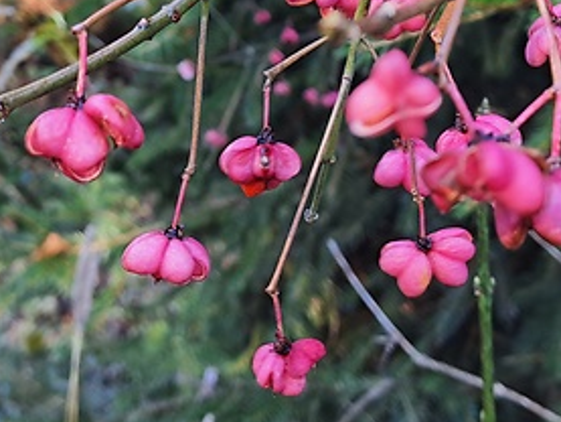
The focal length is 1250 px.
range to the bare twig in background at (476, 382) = 0.267 m
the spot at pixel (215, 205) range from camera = 0.349 m
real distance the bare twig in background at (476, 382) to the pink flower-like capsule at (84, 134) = 0.143 m
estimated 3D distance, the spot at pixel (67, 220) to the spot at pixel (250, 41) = 0.082 m
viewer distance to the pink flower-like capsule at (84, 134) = 0.157 m
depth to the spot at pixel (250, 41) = 0.346 m
